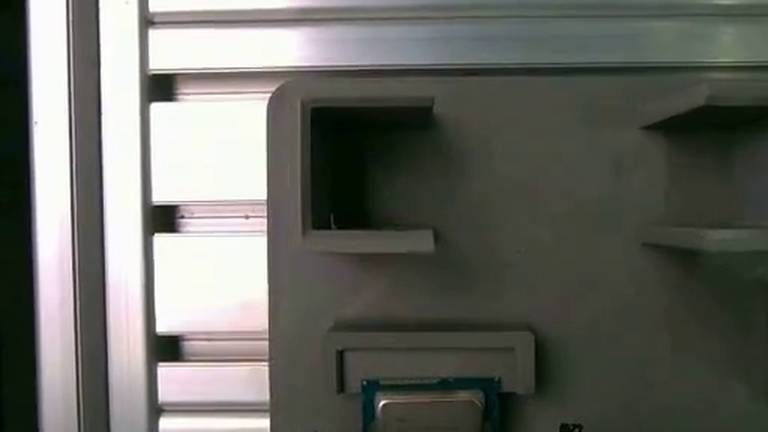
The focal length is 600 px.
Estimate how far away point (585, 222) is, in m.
0.17
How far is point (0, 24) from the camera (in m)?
1.06
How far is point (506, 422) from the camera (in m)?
0.17
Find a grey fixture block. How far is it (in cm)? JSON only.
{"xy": [758, 150], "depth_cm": 15.6}
